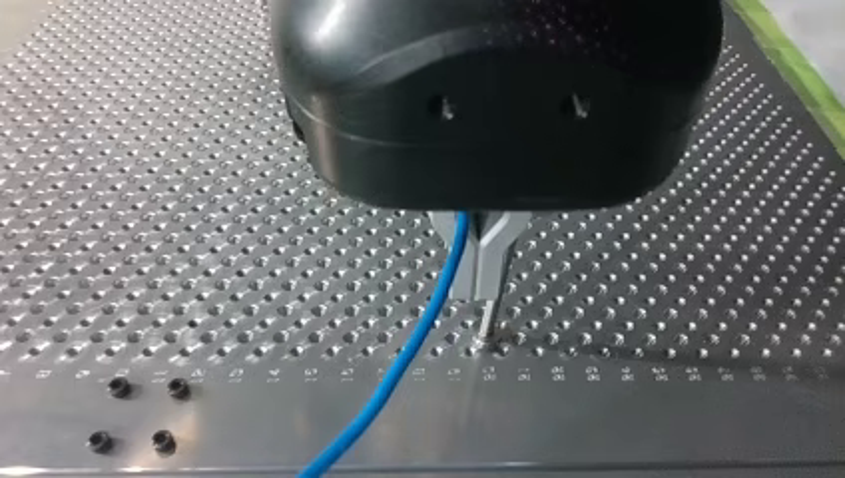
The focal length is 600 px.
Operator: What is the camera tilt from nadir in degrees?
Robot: Approximately 46°.
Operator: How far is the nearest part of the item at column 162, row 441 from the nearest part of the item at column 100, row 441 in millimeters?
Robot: Approximately 18 mm.
